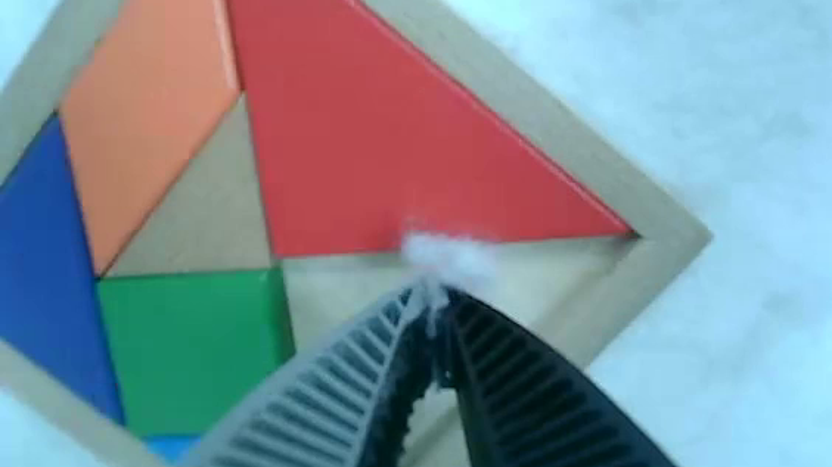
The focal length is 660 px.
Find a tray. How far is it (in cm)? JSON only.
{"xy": [668, 229], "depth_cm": 12.6}
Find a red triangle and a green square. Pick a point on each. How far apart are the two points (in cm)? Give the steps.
Red triangle: pixel (384, 123), depth ≈ 12.6 cm
Green square: pixel (191, 338), depth ≈ 14.1 cm
Gap across the image ≈ 6.1 cm
Depth gap = 14.1 − 12.6 = 1.5 cm
Total distance = √(gap across the image² + depth gap²) = √(6.1² + 1.5²) = 6.3 cm
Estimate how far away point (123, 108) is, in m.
0.129
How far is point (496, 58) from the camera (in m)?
0.120
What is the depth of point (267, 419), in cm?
9.0
